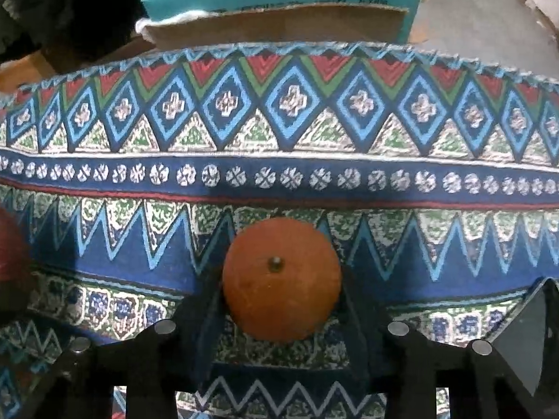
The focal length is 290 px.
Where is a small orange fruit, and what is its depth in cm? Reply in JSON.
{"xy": [282, 270], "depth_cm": 9.0}
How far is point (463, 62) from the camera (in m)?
0.14
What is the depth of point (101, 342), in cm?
12.0
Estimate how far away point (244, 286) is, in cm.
9.3
